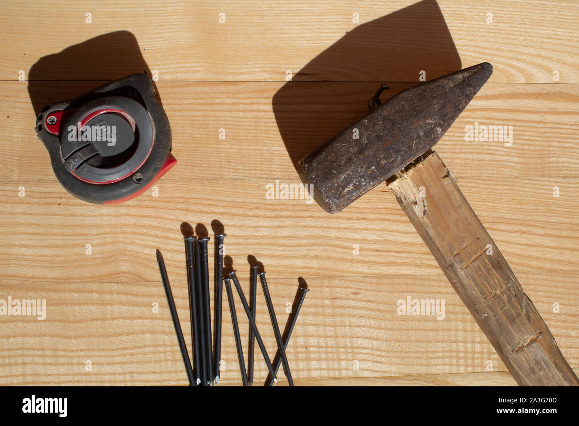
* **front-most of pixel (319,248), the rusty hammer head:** rusty hammer head
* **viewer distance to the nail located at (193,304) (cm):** 27
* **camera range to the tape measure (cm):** 25
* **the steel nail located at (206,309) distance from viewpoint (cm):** 28
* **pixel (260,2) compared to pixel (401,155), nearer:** pixel (401,155)
